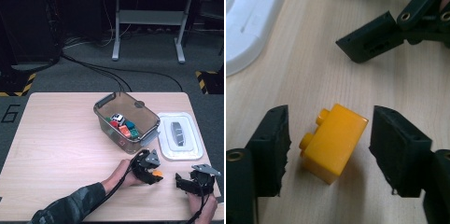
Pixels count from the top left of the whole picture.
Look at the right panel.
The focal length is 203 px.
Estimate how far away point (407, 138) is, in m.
0.071
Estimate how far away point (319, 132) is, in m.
0.098
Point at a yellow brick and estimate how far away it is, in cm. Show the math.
Position in the image: (332, 140)
Edge pixels: (314, 133), (351, 153)
Span in the image = √((351 − 314)² + (153 − 133)²) = 42 px
Actual span ≈ 2.0 cm
Depth = focal length × actual span / span in the image = 203 × 2.0 / 42 = 9.7 cm
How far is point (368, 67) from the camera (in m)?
0.156
